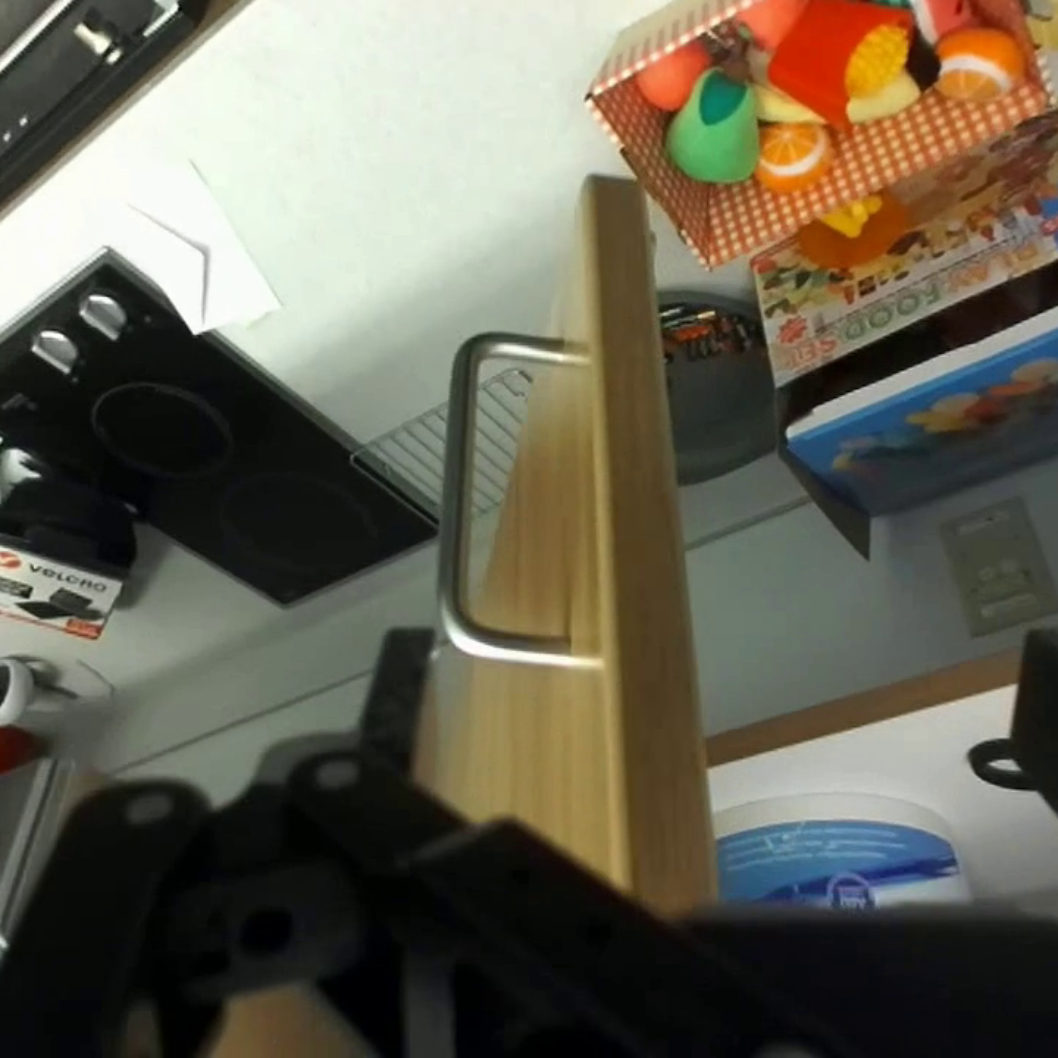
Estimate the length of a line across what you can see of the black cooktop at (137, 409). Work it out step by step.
Physical size ~ 48.7 cm
Opposite edges: (20, 321), (355, 572)
Size in pixels = sqrt((355 - 20)**2 + (572 - 321)**2) = 419 px
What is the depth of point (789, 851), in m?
0.58
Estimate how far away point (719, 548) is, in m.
1.10
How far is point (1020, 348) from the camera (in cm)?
74.0
